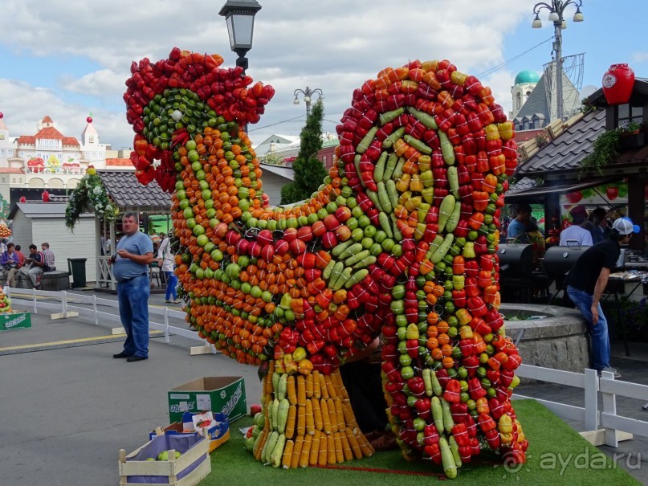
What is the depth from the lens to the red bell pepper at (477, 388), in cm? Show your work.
Edges: (471, 378), (481, 398)
Actual span parallel to the image plane ≈ 14.5 cm
Span in the image = √((481 - 471)² + (398 - 378)²) = 22 px
Focal length ≈ 670 px
Depth = focal length × actual span / span in the image = 670 × 14.5 / 22 = 441.6 cm
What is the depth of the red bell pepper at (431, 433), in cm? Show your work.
Edges: (431, 423), (431, 445)
Actual span parallel to the image plane ≈ 13.6 cm
Span in the image = 445 - 423 = 22 px
Depth = focal length × actual span / span in the image = 670 × 13.6 / 22 = 414.2 cm
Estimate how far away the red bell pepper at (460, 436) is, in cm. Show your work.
Edges: (456, 424), (463, 446)
Actual span parallel to the image plane ≈ 14.8 cm
Span in the image = √((463 - 456)² + (446 - 424)²) = 23 px
Depth = focal length × actual span / span in the image = 670 × 14.8 / 23 = 431.1 cm
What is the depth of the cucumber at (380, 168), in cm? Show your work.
Edges: (383, 151), (376, 182)
Actual span parallel to the image plane ≈ 21.7 cm
Span in the image = √((383 - 376)² + (182 - 151)²) = 32 px
Depth = focal length × actual span / span in the image = 670 × 21.7 / 32 = 454.3 cm
